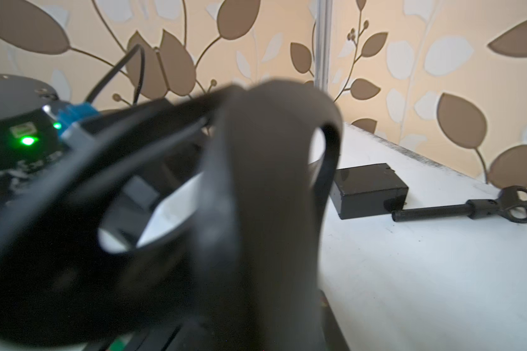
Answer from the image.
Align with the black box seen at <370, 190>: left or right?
right

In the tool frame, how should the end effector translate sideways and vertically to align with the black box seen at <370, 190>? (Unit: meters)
right: 0.129 meters and down: 0.057 meters

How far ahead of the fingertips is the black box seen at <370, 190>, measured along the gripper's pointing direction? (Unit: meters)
0.211 meters

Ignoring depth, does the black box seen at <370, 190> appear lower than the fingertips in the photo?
no

